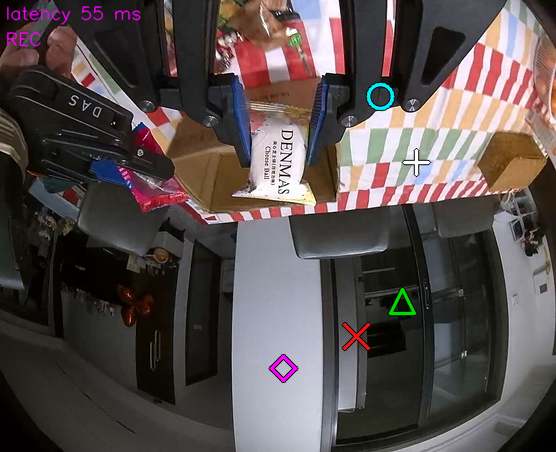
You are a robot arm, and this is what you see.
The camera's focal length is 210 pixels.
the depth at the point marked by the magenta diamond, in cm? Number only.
109.6

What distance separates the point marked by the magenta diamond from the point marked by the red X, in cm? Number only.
57.5

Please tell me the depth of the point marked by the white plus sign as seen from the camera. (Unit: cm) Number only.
45.6

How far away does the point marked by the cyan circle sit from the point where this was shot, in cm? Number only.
6.5

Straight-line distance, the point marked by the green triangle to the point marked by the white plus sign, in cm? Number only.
346.5

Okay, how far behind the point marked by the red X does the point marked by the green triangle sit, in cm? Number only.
170.5

